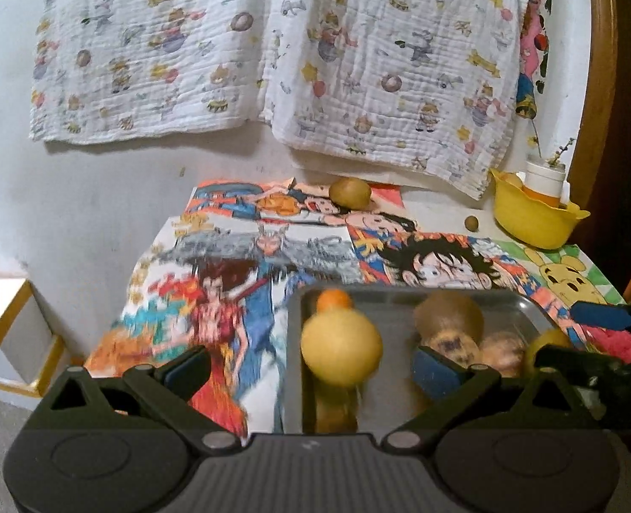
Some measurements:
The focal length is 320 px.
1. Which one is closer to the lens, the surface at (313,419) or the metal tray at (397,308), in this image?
The surface at (313,419) is closest.
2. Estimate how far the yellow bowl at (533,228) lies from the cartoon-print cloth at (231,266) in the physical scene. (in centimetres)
50.0 cm
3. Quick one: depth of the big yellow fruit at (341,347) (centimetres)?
Its depth is about 20.2 cm.
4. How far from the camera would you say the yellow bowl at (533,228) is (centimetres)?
46.1 cm from the camera.
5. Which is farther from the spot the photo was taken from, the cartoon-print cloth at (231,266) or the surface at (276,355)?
The cartoon-print cloth at (231,266) is further away.
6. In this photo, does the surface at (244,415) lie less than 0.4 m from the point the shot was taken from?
Yes.
